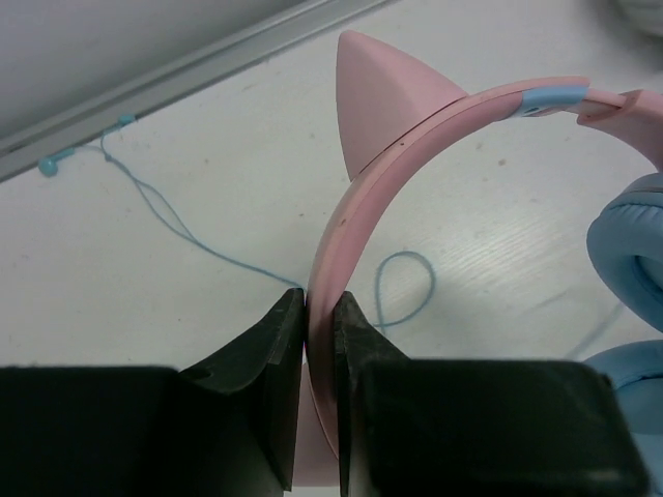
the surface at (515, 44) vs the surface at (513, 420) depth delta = 37.5 centimeters.
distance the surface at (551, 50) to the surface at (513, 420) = 48.1 centimeters.
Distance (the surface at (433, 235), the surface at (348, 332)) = 29.1 centimeters.
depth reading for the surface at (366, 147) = 13.0 centimeters.
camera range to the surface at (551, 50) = 40.3 centimeters.
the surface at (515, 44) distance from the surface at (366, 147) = 37.2 centimeters.
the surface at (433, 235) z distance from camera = 37.3 centimeters.
